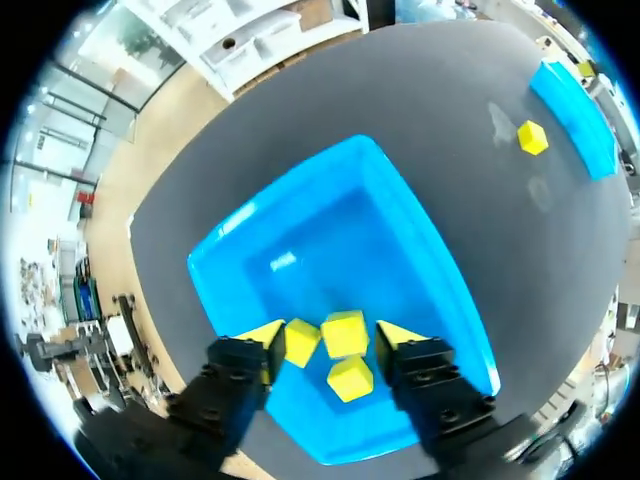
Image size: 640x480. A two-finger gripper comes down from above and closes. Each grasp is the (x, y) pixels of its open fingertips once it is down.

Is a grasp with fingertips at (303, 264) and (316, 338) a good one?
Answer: No

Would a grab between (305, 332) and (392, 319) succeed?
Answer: Yes

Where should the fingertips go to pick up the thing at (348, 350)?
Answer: [[317, 330], [379, 320]]

